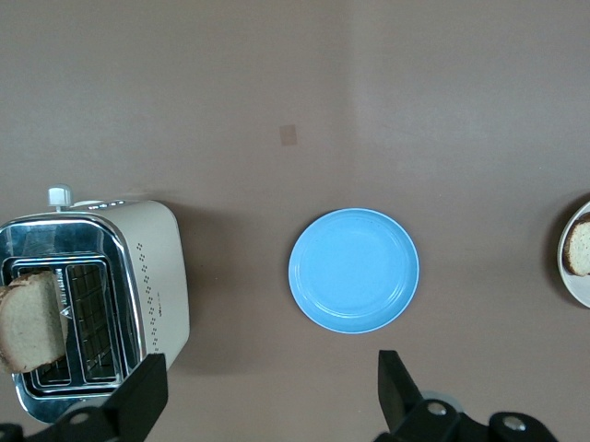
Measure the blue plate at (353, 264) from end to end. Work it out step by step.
True size ≈ 19.8 cm
Edges: (289, 270), (418, 270)
Size in the image = 418 - 289 = 129 px
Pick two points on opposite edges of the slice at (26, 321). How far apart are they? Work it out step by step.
True size ≈ 9.8 cm
Edges: (19, 278), (34, 368)
Size in the image = √((34 - 19)² + (368 - 278)²) = 91 px
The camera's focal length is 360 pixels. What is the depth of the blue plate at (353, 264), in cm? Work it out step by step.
Depth = focal length × true size / size in the image = 360 × 19.8 / 129 = 55.3 cm
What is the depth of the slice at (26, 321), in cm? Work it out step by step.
Depth = focal length × true size / size in the image = 360 × 9.8 / 91 = 38.8 cm
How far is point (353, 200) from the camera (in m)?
0.546
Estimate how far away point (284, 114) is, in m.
0.525
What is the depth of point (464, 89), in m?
0.518
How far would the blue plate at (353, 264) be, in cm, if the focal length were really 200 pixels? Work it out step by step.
Depth = focal length × true size / size in the image = 200 × 19.8 / 129 = 30.7 cm
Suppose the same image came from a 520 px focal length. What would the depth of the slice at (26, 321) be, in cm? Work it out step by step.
Depth = focal length × true size / size in the image = 520 × 9.8 / 91 = 56.0 cm
